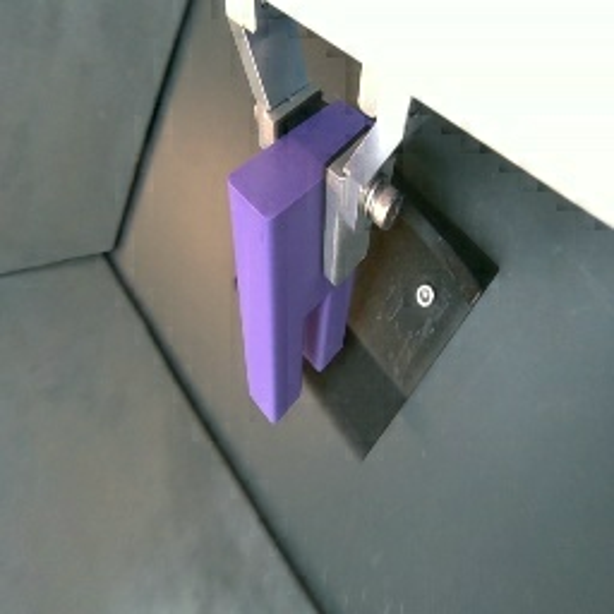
**Question:** How much more remote from the camera is the spot at 121,507 than the spot at 572,250, in centimeters?
**Answer:** ~12.4 centimeters.

**Question:** The spot at 348,214 vs the spot at 140,418, which is nearer the lens?
**Answer:** The spot at 348,214.

**Question:** In this photo, does the spot at 154,576 lie less than 37 centimeters from the point the shot was taken from? Write 1 for yes and 0 for no.
**Answer:** 1

**Question:** Estimate the camera's range to the spot at 195,456. (Unit: centimeters)
**Answer:** ~32.1 centimeters.

**Question:** What is the distance between the spot at 154,576 and the spot at 140,418, measured point to point, in centimeters?
**Answer:** ~9.8 centimeters.

